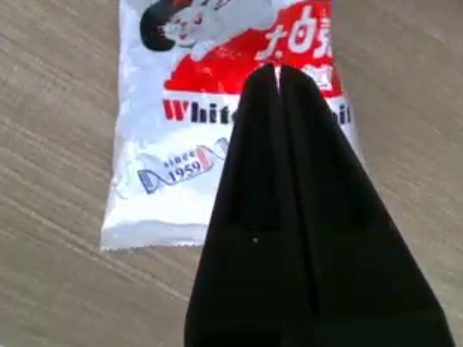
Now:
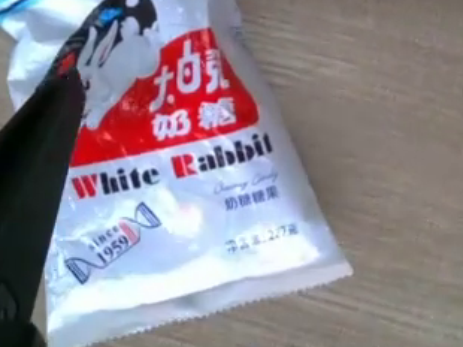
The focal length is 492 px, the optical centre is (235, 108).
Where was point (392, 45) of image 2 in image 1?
[451, 56]
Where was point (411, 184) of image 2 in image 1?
[436, 177]
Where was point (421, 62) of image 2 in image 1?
out of view
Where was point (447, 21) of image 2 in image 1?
out of view
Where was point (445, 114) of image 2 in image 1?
out of view
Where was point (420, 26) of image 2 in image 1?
out of view
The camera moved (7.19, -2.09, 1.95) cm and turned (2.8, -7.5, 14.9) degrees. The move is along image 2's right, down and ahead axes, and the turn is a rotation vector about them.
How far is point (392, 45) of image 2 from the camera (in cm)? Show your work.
Same point in image 1: (451, 56)
Lens distortion: small
Corrected for the turn = (451, 56) rotated by (-2.8, 7.5, -14.9) degrees = (511, 12)
Parallax in x = 511 − 392 = 119 px
Pixels from centre = 511 − 235 = 276 px
Depth = (focal length × move right − pixels from centre × move ahead) / parallax = (492 × 7.19 − 276 × 1.95) / 119 = (3537.48 − 538.2) / 119 = 2999.28 / 119 = 25.2 cm
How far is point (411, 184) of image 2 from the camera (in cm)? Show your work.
Same point in image 1: (436, 177)
Lens distortion: small
Corrected for the turn = (436, 177) rotated by (-2.8, 7.5, -14.9) degrees = (532, 140)
Parallax in x = 532 − 411 = 121 px
Pixels from centre = 532 − 235 = 297 px
Depth = (focal length × move right − pixels from centre × move ahead) / parallax = (492 × 7.19 − 297 × 1.95) / 121 = (3537.48 − 579.15) / 121 = 2958.33 / 121 = 24.4 cm
